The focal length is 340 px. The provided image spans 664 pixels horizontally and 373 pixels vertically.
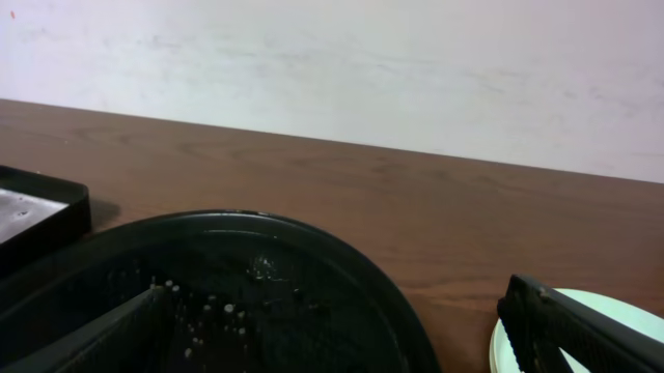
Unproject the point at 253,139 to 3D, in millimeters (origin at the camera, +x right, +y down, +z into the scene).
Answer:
(-138, -84, 617)

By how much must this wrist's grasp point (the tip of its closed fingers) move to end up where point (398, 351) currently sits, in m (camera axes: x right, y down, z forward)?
(0.055, 0.096, 0.167)

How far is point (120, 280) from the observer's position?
0.995 ft

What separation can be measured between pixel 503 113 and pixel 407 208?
277 millimetres

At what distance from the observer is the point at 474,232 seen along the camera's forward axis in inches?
16.18

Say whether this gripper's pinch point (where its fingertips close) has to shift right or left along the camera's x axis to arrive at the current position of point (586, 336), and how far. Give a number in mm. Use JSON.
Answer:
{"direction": "right", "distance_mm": 50}

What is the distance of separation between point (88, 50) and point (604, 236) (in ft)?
2.829

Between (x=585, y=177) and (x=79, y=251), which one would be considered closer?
(x=79, y=251)

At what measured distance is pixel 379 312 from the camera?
0.960ft

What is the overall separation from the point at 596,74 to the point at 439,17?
0.265 m

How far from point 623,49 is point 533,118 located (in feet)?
0.482

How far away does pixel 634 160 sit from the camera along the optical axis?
22.87 inches

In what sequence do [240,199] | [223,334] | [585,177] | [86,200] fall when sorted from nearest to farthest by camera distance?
[223,334] < [86,200] < [240,199] < [585,177]

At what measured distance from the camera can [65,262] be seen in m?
0.303

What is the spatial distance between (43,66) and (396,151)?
0.690 meters

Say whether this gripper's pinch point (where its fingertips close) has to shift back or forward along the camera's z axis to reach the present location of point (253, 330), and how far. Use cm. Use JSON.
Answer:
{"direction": "forward", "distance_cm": 18.0}

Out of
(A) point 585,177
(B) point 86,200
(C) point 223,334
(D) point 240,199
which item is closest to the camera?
(C) point 223,334

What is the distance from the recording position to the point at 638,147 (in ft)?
1.870

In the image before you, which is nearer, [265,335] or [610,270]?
[265,335]

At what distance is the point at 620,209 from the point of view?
1.569 feet

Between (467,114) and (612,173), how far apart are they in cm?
29.1

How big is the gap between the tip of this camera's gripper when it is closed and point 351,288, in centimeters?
22.7

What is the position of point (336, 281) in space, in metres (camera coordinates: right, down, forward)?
(0.007, 0.091, 0.319)

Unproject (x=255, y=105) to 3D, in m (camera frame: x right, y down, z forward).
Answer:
(-0.133, -0.145, 0.611)

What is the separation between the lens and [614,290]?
0.339 m

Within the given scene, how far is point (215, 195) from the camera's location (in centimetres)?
44.5
